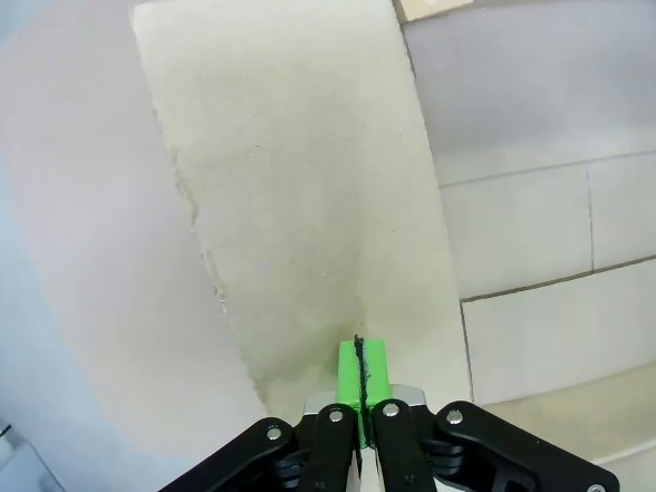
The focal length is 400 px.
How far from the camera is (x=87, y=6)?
295 mm

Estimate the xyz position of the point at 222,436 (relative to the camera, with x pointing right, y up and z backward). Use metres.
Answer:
(-0.128, -0.233, -0.445)

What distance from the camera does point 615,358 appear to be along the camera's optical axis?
0.31 meters

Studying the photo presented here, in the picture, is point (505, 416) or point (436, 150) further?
point (505, 416)

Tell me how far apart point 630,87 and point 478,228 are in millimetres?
175

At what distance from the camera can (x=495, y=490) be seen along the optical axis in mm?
85

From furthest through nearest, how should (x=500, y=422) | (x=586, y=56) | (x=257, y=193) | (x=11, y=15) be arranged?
(x=11, y=15) → (x=586, y=56) → (x=257, y=193) → (x=500, y=422)

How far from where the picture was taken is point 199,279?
0.37 meters

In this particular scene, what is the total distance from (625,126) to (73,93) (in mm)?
499

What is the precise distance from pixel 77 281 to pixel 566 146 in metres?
0.51

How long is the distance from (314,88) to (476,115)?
6.73 inches

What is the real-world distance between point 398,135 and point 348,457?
13.9 centimetres

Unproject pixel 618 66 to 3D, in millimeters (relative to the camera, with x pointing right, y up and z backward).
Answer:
(224, 138, -231)

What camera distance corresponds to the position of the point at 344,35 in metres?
0.15

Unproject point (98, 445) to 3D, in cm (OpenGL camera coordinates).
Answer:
(-37.9, -33.1, -53.7)

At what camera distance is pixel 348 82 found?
0.16 meters

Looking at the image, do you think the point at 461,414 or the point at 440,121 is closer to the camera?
the point at 461,414

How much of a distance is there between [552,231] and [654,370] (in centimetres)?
20.3

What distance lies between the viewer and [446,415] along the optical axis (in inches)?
3.89

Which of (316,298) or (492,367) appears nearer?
(316,298)

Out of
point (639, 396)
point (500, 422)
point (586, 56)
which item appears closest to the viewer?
point (500, 422)

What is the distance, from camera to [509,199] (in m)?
0.29

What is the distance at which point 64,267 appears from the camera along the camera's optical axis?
0.41 metres
